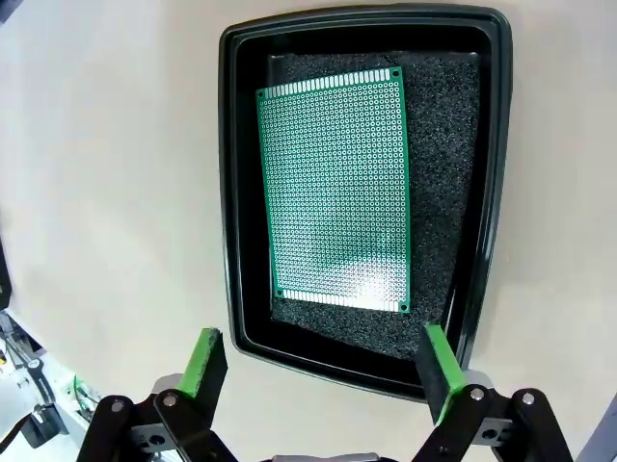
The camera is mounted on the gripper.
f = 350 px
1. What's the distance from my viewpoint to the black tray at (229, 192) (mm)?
179 millimetres.
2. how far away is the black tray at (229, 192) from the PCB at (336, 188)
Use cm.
5.6 centimetres.
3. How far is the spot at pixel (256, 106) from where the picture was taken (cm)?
17.8 centimetres.
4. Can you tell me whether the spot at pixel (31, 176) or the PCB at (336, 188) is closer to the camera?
The PCB at (336, 188).
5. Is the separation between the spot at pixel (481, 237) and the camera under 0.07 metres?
No.
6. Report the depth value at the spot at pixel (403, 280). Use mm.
170 millimetres.
